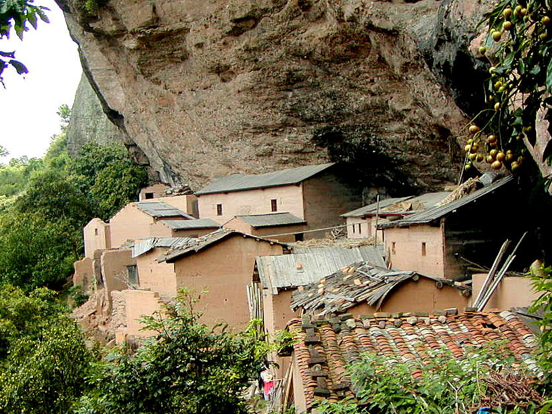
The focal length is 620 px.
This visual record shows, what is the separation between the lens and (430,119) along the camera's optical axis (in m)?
17.5

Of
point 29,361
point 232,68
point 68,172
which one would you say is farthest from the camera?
point 68,172

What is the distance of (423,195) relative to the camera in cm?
1976

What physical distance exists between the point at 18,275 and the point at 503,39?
2452 cm

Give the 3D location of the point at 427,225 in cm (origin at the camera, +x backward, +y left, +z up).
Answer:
(-1263, -308, -37)

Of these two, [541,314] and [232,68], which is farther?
[232,68]

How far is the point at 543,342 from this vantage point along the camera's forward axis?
3.86m

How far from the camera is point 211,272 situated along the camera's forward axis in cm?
1568

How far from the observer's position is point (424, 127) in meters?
18.3

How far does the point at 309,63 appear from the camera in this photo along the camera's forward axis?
19377 mm

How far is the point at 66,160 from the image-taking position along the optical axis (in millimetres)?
43851

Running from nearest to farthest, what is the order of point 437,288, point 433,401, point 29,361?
point 433,401 → point 437,288 → point 29,361

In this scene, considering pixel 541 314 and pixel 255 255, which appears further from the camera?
pixel 255 255

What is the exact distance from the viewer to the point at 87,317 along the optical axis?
2138cm

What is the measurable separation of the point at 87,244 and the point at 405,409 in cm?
2505

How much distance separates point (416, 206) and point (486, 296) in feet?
26.5

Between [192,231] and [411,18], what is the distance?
491 inches

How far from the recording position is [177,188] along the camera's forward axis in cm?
3116

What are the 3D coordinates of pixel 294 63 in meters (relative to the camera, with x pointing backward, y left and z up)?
(-19.78, -0.58, 4.58)

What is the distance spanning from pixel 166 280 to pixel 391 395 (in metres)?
12.7

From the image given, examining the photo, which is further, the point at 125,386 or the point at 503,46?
the point at 125,386

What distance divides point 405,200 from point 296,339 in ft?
43.6

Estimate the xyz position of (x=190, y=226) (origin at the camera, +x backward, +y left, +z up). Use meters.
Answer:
(-23.78, 3.29, -0.74)
